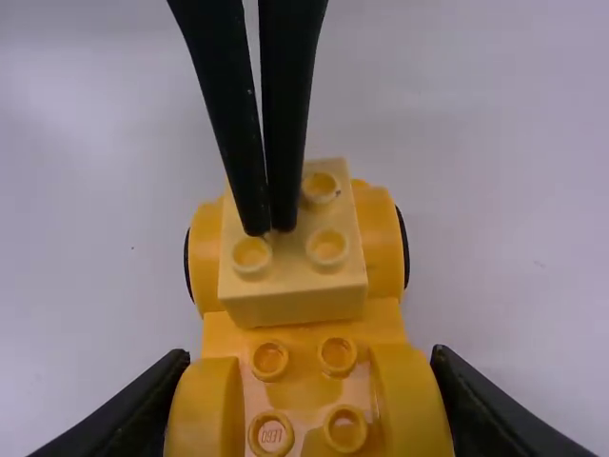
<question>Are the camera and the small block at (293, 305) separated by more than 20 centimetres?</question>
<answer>No</answer>
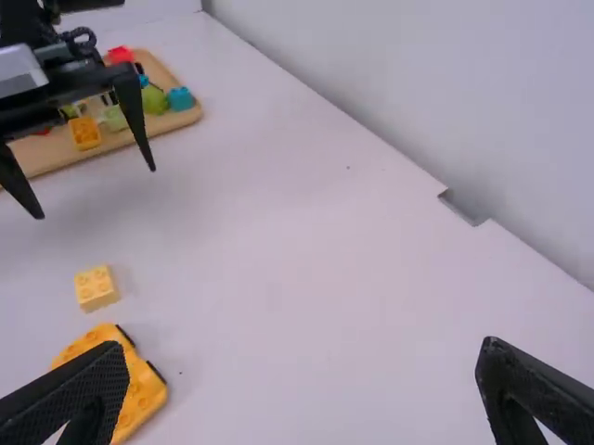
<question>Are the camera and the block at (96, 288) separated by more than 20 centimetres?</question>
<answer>Yes</answer>
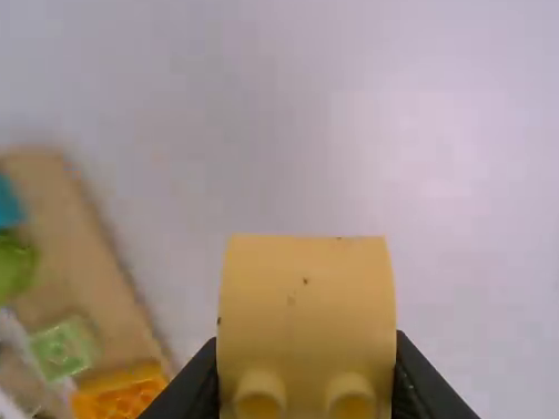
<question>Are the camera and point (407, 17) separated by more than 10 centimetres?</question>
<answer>Yes</answer>
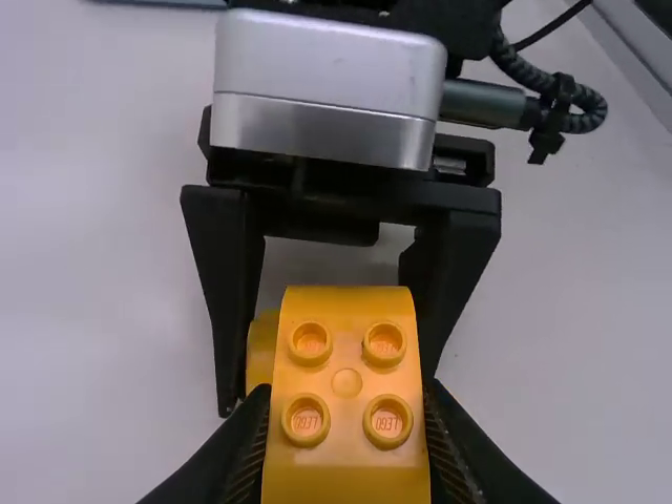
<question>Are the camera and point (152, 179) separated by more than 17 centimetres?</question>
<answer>Yes</answer>
